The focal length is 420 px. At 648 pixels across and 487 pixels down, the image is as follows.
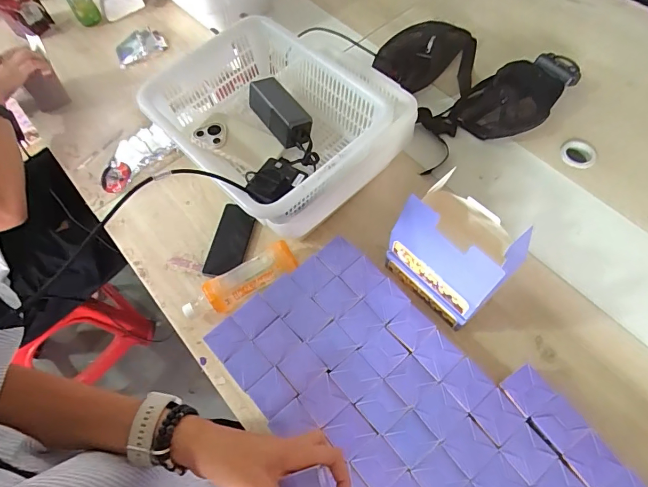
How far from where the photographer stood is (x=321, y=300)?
2.397ft

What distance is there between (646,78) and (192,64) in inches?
40.88

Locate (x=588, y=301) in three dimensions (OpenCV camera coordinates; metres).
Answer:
(0.475, 0.105, 0.737)

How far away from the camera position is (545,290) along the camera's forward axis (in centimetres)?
73.5

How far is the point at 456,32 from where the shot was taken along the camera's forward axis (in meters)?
1.04

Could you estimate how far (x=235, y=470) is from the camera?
1.134 feet

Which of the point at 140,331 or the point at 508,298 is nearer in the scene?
the point at 508,298

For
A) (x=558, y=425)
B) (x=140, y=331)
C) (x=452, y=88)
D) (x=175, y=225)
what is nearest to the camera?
(x=558, y=425)

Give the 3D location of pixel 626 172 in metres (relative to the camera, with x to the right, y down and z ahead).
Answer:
(0.640, -0.150, 0.865)

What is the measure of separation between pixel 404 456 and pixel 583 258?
1.628 ft

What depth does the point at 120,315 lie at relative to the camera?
4.752 ft

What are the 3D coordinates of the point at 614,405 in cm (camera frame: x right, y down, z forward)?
(47.4, 26.3, 66.7)

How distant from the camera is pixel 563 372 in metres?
0.70

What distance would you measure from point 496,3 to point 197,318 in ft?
3.77

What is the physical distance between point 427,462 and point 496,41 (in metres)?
1.01

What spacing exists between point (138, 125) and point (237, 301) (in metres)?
0.54

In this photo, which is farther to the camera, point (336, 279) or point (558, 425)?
point (336, 279)

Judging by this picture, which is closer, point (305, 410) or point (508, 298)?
point (305, 410)

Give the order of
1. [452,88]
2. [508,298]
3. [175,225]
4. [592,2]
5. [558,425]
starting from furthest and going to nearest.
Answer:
[592,2], [452,88], [175,225], [508,298], [558,425]

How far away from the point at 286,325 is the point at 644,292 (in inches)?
25.13

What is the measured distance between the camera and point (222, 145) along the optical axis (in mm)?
730

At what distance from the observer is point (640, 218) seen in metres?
0.82

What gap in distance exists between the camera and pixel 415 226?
26.00 inches
